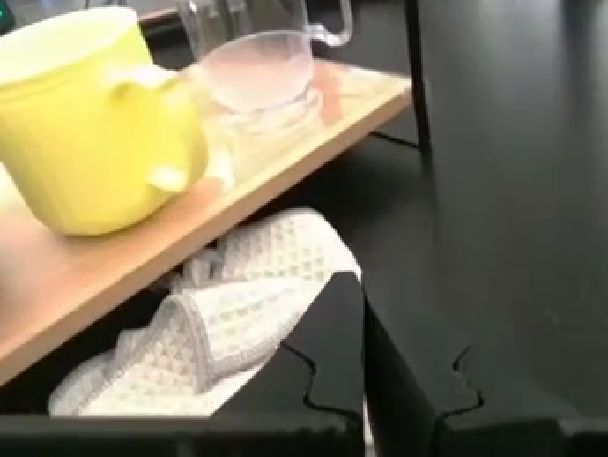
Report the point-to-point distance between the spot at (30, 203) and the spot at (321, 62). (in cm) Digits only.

22.7

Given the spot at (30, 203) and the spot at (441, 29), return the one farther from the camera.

spot at (441, 29)

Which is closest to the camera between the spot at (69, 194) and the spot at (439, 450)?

spot at (439, 450)

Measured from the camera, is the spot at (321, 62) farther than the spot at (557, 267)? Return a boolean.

true

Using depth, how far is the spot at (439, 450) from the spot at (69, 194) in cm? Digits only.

24.0

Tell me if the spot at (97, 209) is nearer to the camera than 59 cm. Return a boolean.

true

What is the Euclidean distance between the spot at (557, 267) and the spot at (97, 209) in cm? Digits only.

22.0

